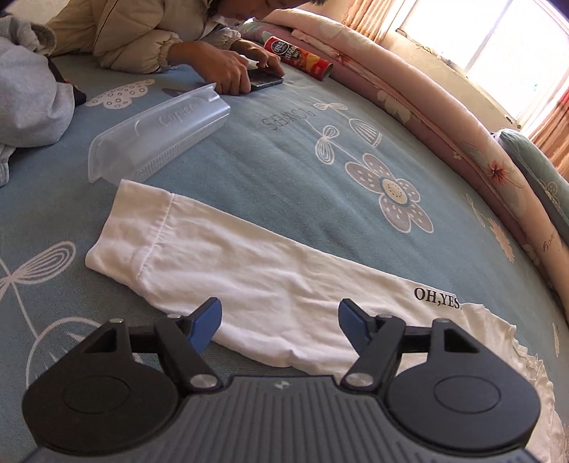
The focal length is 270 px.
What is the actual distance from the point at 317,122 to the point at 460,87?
2.14 m

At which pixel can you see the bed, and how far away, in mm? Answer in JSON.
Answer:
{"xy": [285, 171], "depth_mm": 316}

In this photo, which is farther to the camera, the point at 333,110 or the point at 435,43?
the point at 435,43

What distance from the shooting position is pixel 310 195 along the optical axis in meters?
0.30

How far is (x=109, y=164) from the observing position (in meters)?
0.20

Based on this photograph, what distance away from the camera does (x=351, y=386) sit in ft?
0.19

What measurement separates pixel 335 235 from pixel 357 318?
0.562ft

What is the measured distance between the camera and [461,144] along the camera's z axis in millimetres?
648

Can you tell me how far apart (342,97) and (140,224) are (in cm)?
64.9

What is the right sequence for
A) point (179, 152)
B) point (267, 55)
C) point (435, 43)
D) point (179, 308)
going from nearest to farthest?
point (179, 308), point (179, 152), point (267, 55), point (435, 43)

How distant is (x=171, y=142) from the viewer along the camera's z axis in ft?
0.77

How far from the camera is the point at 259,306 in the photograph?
0.20 metres

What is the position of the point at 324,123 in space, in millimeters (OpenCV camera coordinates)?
(80, -218, 455)

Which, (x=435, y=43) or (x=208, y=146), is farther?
(x=435, y=43)

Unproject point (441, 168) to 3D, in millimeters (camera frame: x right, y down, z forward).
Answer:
(459, -207, 642)

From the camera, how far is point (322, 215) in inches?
11.54

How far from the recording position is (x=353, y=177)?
37.5cm

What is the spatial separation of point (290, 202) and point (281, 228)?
4.1 cm

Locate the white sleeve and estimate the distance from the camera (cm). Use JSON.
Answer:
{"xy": [249, 271], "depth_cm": 21.7}
